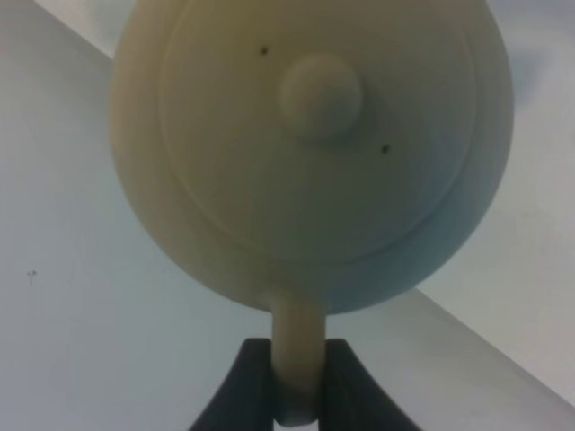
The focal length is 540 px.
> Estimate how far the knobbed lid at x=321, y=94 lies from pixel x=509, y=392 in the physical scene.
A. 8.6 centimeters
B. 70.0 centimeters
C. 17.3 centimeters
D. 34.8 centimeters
D
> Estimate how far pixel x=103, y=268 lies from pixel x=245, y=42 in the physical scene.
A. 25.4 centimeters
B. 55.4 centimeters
A
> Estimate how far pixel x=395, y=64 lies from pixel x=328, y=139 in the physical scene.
1.8 centimeters
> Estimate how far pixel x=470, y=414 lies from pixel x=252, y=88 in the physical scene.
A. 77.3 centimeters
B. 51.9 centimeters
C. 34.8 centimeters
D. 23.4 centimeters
C
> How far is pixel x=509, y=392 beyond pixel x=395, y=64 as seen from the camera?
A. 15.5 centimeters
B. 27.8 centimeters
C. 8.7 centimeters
B
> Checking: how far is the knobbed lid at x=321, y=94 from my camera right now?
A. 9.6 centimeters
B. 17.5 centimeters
A
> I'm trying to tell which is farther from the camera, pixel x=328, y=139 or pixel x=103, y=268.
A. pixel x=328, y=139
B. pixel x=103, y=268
B
